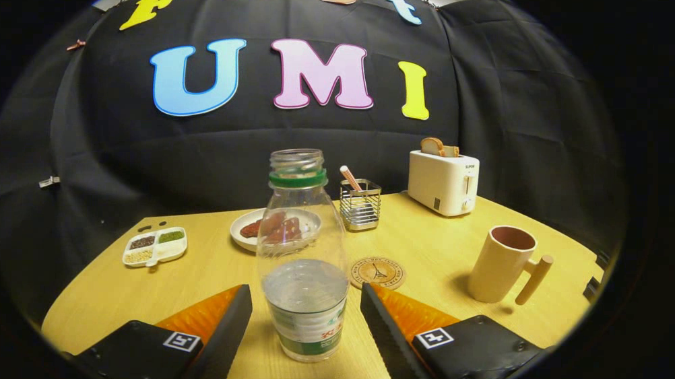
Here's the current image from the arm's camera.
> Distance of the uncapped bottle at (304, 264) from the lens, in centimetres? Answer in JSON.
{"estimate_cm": 11.5}
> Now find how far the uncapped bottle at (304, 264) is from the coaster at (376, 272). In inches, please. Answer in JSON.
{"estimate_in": 9.1}
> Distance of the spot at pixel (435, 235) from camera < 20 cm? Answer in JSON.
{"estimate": false}
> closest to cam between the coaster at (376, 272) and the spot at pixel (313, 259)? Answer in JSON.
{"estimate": "spot at pixel (313, 259)"}
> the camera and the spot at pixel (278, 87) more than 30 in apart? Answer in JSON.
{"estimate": false}
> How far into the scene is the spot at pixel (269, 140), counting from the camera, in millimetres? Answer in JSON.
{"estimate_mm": 621}
